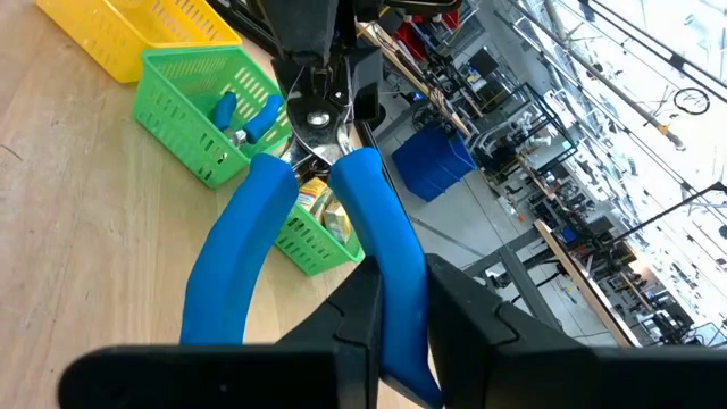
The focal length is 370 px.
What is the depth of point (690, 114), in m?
3.633
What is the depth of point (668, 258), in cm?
358.3
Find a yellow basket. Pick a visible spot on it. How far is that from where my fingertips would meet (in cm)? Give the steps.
Where the fingertips would meet: pixel (401, 270), depth ≈ 10.9 cm
Yellow basket: pixel (117, 27), depth ≈ 28.1 cm
Forward = object depth - fingertip depth = 28.1 - 10.9 = 17.2 cm
Right of the fingertips ≈ -20.2 cm
Down from the fingertips ≈ -15.7 cm
Total distance = √(forward² + right² + down²) = √(17.2² + (-20.2)² + (-15.7)²) = 30.8 cm
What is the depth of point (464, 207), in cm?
458.2
